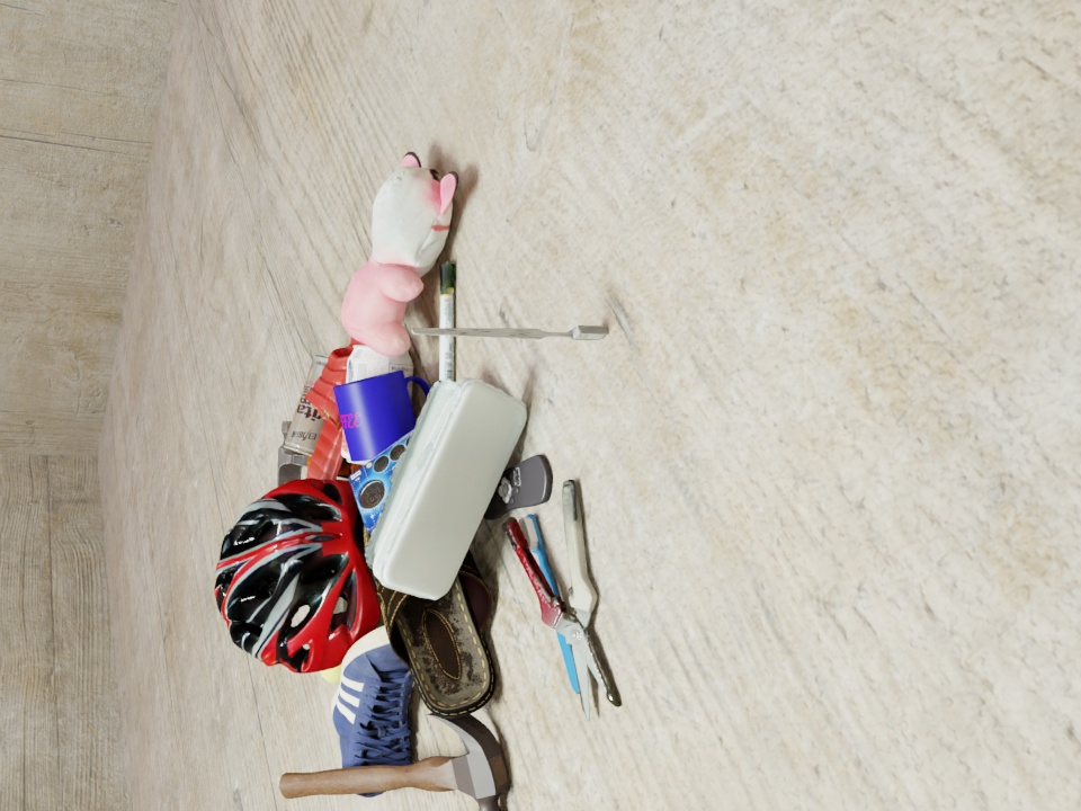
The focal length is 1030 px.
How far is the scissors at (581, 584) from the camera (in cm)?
87.9
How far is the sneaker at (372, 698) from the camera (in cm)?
114.1
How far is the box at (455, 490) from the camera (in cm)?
99.3
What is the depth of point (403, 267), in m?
1.103
